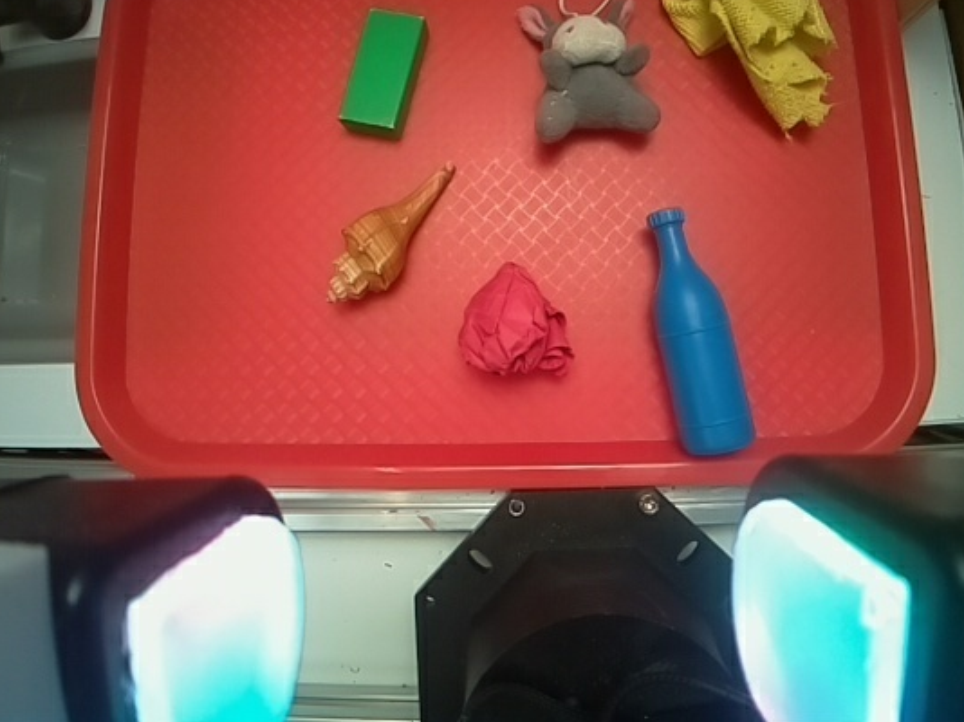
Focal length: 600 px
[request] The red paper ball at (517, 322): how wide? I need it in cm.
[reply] Around 4.9 cm, I'd say.
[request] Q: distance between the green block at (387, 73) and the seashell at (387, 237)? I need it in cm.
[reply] About 8.7 cm.
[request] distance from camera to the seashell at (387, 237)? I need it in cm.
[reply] Looks like 28.7 cm.
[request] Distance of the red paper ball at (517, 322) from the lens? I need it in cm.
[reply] That's 27.3 cm.
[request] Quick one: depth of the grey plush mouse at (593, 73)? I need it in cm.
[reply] 27.2 cm or so.
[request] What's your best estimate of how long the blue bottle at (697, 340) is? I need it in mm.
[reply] It's about 113 mm long.
